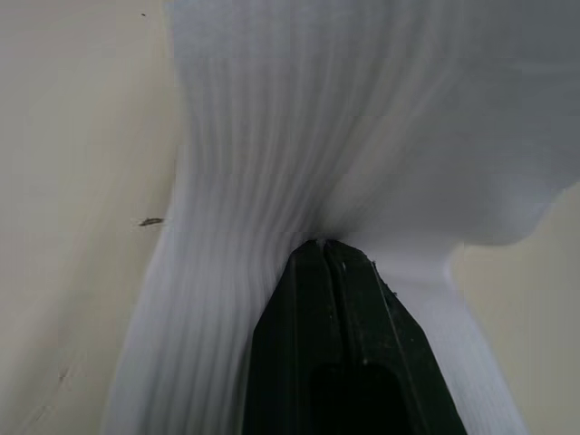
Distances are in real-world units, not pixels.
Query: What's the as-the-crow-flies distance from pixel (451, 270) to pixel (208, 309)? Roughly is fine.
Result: 64 millimeters
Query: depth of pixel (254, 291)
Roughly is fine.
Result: 76 millimeters
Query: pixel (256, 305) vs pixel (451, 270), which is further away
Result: pixel (451, 270)
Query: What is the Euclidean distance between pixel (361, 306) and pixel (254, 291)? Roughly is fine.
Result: 24 millimeters
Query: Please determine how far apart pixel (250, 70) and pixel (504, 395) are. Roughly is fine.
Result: 95 millimeters
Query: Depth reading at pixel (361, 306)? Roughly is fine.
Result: 62 millimeters
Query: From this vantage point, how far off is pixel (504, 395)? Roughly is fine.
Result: 88 millimeters
